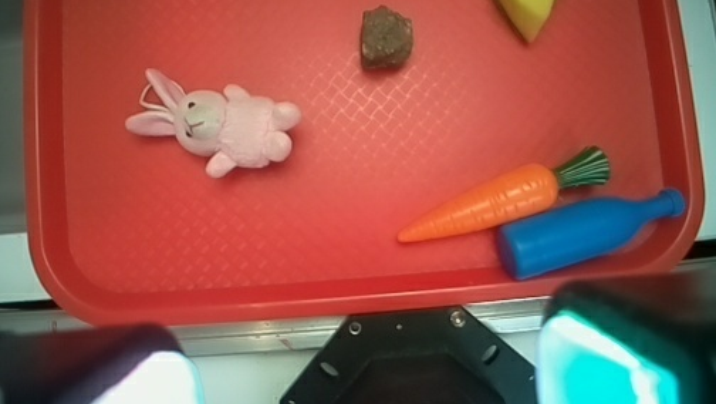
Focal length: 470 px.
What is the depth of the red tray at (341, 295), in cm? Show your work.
True size ~ 41.2 cm
Edge pixels: (25, 95), (683, 48)
Size in the image = sqrt((683 - 25)**2 + (95 - 48)**2) = 660 px
Distance from the camera = focal length * true size / size in the image = 470 * 41.2 / 660 = 29.3 cm
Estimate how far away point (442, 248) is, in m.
0.287
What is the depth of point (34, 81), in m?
0.280
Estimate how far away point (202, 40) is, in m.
0.295
